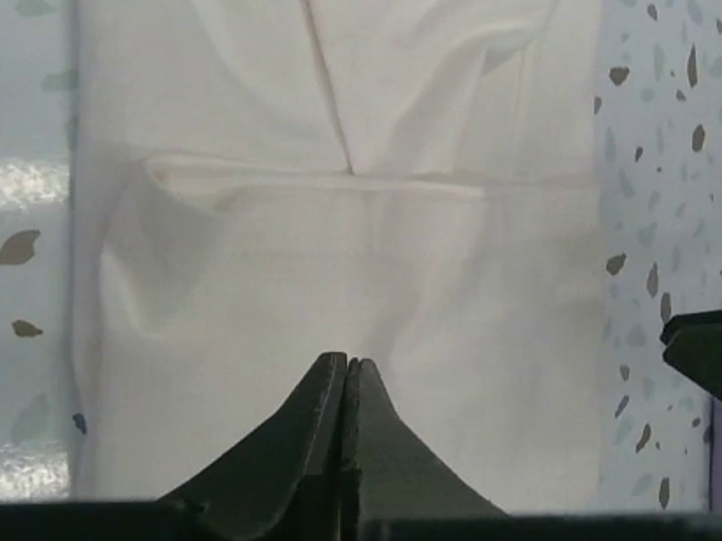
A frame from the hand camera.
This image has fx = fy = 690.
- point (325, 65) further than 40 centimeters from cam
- No.
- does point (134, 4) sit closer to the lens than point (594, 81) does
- Yes.
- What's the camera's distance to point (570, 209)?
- Around 35.4 centimeters.
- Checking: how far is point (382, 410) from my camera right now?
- The depth is 10.9 centimeters.
